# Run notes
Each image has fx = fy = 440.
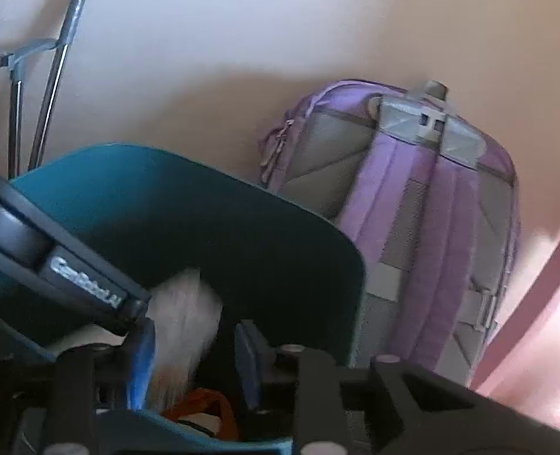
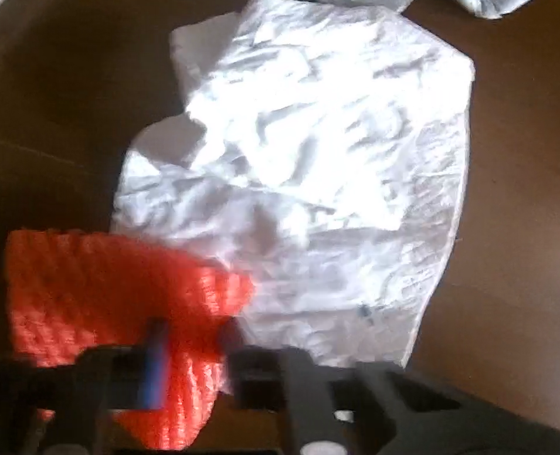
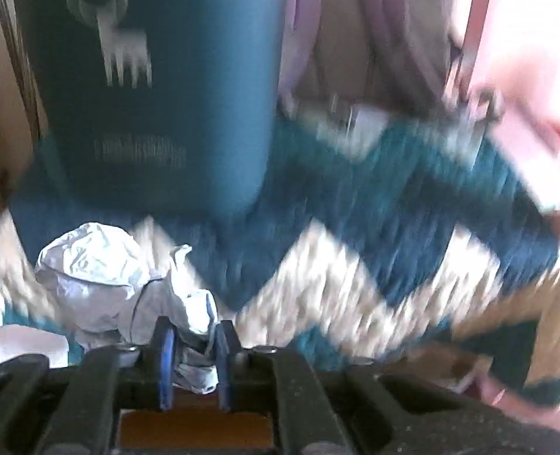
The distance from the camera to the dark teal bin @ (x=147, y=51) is 26.7 centimetres.
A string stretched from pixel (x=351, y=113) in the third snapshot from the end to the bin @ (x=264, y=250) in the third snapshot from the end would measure 21.7 centimetres.
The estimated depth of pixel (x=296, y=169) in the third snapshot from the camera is 45.7 centimetres.
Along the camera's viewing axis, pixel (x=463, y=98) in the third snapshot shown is 53.3 centimetres out.
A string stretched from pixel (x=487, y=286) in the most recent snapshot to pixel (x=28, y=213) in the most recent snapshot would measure 45.4 centimetres.
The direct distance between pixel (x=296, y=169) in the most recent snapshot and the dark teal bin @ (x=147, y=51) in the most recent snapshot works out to 22.4 centimetres.
